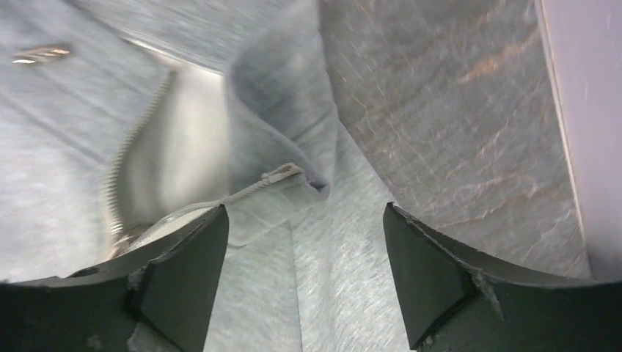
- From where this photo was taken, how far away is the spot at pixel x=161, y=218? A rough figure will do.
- 201 millimeters.
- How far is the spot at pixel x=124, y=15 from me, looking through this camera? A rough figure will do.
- 182 millimeters.
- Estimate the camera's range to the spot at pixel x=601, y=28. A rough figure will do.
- 228 millimeters.
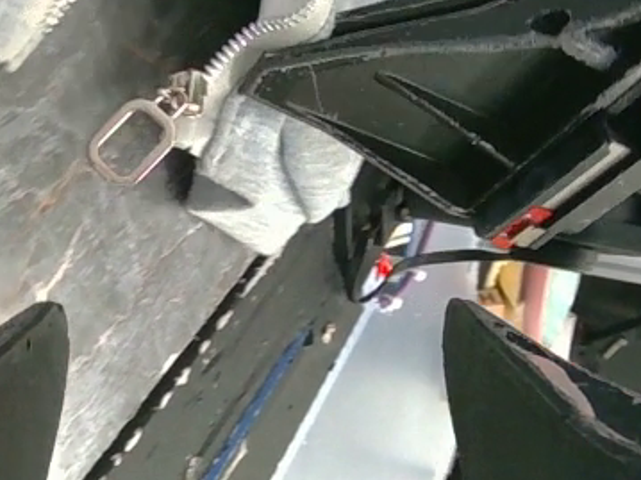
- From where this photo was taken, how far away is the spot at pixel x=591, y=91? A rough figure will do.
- 208 millimeters.
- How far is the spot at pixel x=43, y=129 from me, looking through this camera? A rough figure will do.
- 192 millimeters.
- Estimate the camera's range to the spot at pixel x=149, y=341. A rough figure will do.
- 259 millimeters.
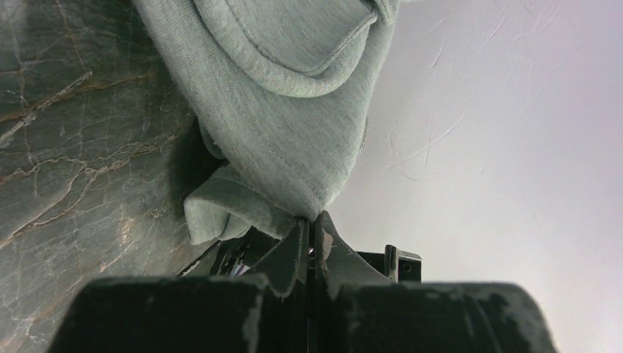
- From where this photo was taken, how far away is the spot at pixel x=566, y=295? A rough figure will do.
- 694 millimeters.
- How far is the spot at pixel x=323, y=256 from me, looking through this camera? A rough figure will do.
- 90 millimeters.
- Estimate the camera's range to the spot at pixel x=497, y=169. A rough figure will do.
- 674 millimeters.
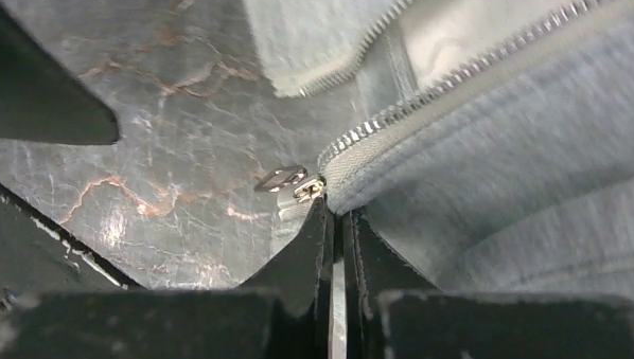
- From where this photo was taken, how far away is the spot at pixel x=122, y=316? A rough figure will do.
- 35 millimeters.
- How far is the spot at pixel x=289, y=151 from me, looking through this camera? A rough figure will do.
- 198 millimeters.
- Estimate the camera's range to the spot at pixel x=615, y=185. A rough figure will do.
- 121 millimeters.
